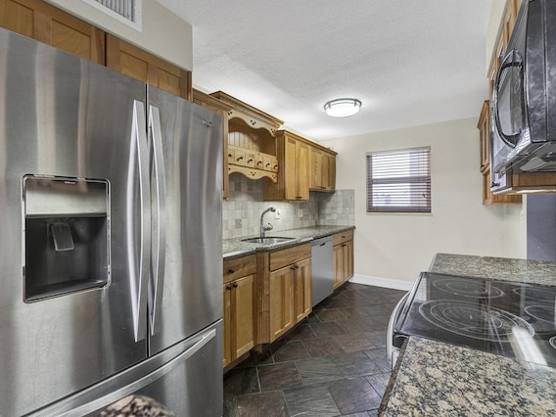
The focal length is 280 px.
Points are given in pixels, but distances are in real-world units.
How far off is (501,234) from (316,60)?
3132 mm

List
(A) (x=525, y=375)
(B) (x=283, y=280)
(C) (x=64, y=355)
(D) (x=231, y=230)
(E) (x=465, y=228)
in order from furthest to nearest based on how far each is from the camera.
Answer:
(E) (x=465, y=228)
(D) (x=231, y=230)
(B) (x=283, y=280)
(C) (x=64, y=355)
(A) (x=525, y=375)

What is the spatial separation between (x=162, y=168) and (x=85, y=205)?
314 millimetres

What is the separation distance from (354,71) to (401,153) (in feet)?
7.00

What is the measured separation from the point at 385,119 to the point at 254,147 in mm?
1787

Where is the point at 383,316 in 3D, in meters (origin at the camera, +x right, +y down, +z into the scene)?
(1.19, 1.22, 3.18)

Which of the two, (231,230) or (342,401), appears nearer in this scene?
(342,401)

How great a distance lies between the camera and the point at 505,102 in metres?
0.84

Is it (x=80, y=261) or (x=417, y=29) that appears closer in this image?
(x=80, y=261)

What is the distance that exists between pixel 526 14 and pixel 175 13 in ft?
5.68

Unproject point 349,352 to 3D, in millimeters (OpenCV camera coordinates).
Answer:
(619, 1237, 2419)

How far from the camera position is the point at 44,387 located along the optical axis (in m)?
0.92

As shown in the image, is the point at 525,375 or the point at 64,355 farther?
the point at 64,355

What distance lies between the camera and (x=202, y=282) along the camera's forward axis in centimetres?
148

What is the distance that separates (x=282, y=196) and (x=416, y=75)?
1793 millimetres

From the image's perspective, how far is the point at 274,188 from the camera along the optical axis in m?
3.42

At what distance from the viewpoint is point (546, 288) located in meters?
1.29

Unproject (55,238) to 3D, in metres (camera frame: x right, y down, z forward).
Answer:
(-0.78, 0.11, 1.03)

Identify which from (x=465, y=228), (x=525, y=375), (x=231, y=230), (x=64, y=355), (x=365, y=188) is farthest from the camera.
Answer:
(x=365, y=188)

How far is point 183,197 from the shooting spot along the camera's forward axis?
4.49ft

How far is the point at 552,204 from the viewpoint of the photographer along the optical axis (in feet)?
6.04

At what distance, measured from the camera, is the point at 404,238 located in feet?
13.4

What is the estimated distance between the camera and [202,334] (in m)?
1.49
